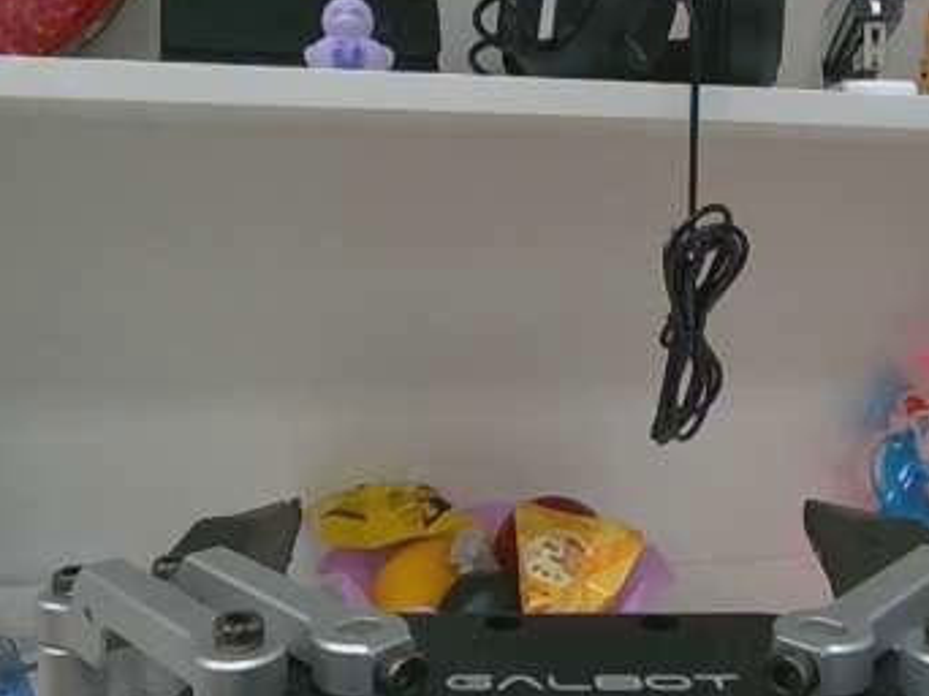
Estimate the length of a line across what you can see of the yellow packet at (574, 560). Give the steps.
Real size ≈ 6.8 cm
Edge pixels: (520, 560), (636, 560)
Size in pixels = 636 - 520 = 116 px
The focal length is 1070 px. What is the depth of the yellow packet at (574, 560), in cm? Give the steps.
Distance from the camera = focal length * real size / size in pixels = 1070 * 6.8 / 116 = 62.7 cm
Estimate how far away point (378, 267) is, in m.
0.755
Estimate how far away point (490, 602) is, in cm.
61.8
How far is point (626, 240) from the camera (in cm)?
79.6
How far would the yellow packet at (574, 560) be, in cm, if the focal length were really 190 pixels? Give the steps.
Distance from the camera = focal length * real size / size in pixels = 190 * 6.8 / 116 = 11.1 cm
